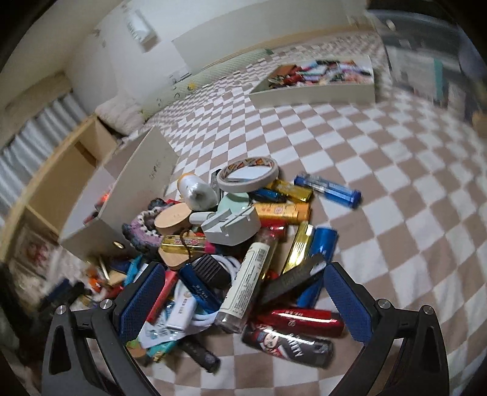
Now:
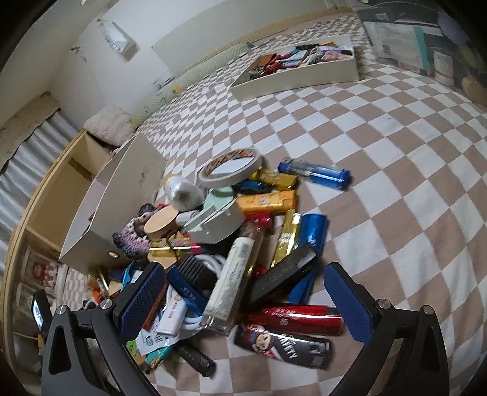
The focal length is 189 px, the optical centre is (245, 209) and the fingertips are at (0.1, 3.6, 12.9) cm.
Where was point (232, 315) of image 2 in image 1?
[246, 314]
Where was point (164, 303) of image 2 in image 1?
[172, 299]
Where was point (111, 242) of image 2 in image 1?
[119, 233]
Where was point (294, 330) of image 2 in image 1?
[301, 331]
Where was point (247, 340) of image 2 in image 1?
[255, 338]
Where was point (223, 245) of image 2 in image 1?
[239, 248]
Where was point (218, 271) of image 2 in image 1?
[232, 272]
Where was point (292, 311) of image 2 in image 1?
[300, 314]
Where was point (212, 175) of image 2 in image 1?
[229, 179]
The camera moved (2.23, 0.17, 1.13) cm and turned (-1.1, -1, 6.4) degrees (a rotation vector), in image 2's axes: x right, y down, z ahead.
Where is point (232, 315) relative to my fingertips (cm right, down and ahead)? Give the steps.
In image 1: (246, 314)
Lens distortion: too large to triangulate
Estimated depth ≈ 12.5 cm
Right of the camera ≈ -1.0 cm
Down from the camera ≈ 7.9 cm
Offset = (right, down, depth) − fingertips = (-1.0, 7.9, 12.5) − (0.1, 3.6, 12.9) = (-1.1, 4.3, -0.4) cm
Between the fingers? no
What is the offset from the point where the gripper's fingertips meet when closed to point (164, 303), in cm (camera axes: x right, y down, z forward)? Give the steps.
In image 1: (172, 299)
Lens distortion: too large to triangulate
Estimated depth ≈ 18.4 cm
Right of the camera ≈ -9.3 cm
Down from the camera ≈ 10.8 cm
Offset = (right, down, depth) − fingertips = (-9.3, 10.8, 18.4) − (0.1, 3.6, 12.9) = (-9.4, 7.2, 5.5) cm
Between the fingers? no
